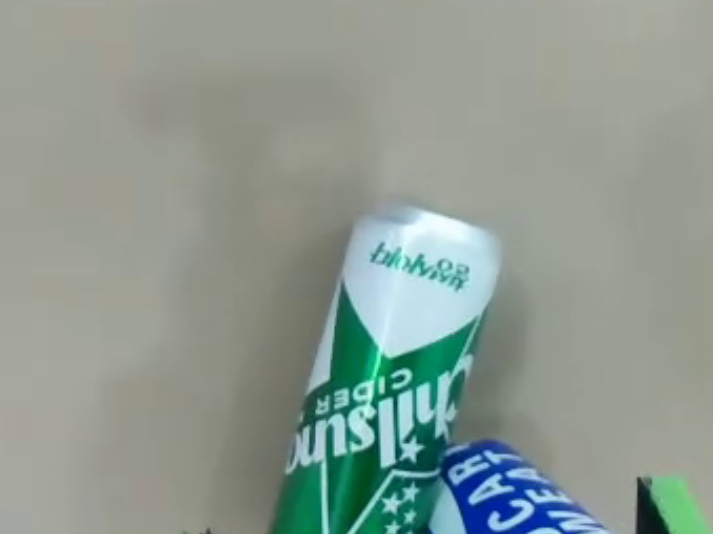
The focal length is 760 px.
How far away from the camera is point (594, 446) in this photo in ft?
1.023

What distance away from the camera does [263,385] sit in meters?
0.285

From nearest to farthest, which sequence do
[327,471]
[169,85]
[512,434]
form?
[327,471] → [169,85] → [512,434]

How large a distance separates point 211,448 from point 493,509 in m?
0.113

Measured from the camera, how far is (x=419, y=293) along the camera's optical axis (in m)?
0.236

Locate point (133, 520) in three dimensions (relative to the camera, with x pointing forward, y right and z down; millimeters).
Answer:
(278, -89, 98)

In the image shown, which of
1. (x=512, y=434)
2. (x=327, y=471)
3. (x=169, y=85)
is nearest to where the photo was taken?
(x=327, y=471)

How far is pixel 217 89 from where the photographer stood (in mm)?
276

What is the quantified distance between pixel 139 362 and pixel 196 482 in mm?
51

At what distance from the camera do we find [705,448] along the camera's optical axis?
0.323 m

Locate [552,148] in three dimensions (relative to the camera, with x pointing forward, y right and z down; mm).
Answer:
(301, 79, -49)

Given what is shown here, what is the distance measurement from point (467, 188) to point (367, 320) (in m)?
0.085

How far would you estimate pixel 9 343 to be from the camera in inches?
10.48

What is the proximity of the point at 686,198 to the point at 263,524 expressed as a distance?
0.228 meters

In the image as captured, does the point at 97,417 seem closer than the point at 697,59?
Yes

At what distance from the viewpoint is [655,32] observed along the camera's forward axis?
12.10 inches

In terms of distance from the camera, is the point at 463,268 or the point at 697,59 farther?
the point at 697,59

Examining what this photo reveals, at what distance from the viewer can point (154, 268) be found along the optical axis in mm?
275

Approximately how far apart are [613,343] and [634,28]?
5.45 inches

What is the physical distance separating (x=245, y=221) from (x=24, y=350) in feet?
0.319

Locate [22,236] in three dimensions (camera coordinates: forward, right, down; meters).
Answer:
(0.265, -0.125, -0.013)

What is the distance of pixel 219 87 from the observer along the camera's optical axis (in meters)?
0.276

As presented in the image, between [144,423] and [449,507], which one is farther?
[144,423]
